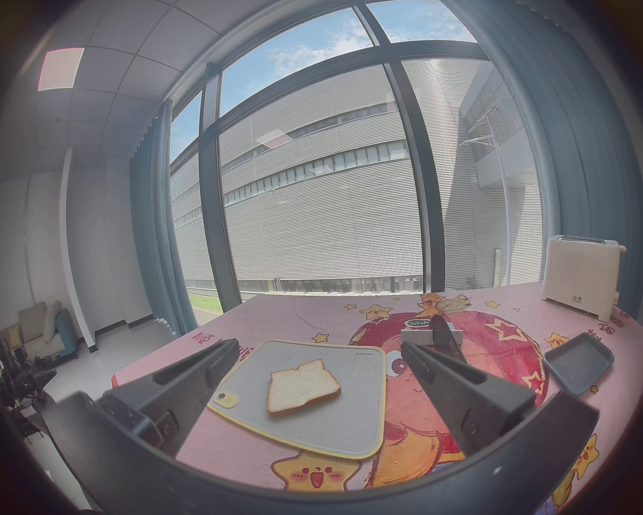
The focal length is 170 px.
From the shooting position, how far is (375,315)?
35.5 cm

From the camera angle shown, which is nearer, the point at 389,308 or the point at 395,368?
the point at 395,368

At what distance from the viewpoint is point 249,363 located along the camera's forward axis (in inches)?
9.77

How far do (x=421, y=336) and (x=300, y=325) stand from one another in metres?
0.236

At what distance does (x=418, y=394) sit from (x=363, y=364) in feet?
0.283

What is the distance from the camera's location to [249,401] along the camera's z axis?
17.6 cm

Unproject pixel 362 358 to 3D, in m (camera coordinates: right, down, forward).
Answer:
(0.062, 0.153, 0.237)

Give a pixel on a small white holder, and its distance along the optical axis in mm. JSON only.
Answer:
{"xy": [419, 333], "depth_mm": 242}

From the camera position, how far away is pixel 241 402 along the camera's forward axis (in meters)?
0.174

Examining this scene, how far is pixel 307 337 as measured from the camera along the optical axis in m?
0.315

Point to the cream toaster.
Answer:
[579,274]

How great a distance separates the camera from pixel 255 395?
186mm

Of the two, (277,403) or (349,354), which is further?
(349,354)

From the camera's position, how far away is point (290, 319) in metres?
0.387

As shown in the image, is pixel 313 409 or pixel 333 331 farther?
pixel 333 331

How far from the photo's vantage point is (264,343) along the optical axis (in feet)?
0.998

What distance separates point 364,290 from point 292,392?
52.5cm

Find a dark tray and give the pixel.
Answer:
(577,363)

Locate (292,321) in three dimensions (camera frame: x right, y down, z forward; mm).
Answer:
(-66, 145, 377)

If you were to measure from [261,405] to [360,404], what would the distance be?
12.0 centimetres
